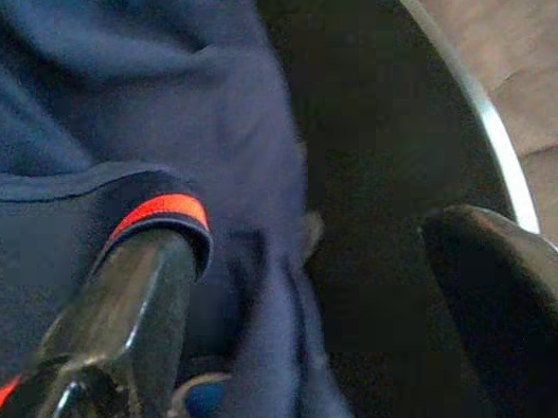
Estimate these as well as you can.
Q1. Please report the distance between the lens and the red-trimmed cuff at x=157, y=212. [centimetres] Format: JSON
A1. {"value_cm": 9.2}

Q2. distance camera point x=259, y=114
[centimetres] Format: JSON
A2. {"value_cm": 18.2}

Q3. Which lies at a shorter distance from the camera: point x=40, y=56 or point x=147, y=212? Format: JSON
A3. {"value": "point x=147, y=212"}

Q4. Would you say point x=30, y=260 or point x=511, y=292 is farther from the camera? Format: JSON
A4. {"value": "point x=30, y=260"}

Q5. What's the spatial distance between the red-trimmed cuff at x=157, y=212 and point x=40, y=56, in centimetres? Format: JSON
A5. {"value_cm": 6.5}

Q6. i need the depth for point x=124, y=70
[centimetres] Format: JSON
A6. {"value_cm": 13.4}

